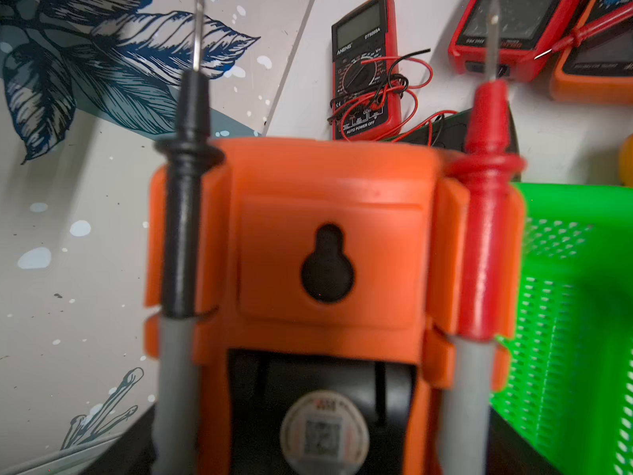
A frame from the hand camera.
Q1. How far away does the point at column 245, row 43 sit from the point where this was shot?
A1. 46.0 centimetres

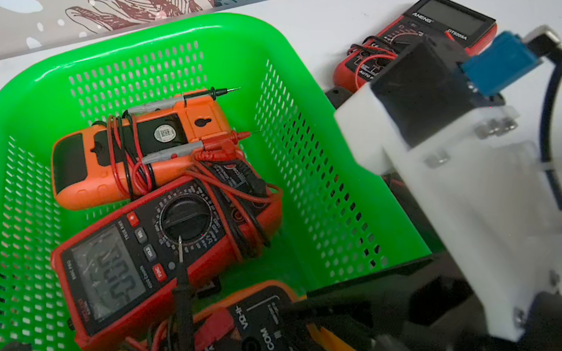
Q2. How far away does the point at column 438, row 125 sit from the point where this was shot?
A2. 14.0 centimetres

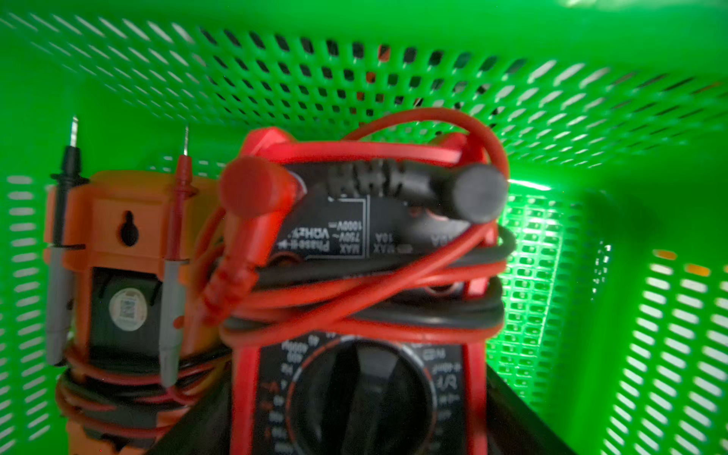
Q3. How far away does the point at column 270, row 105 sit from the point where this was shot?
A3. 11.6 centimetres

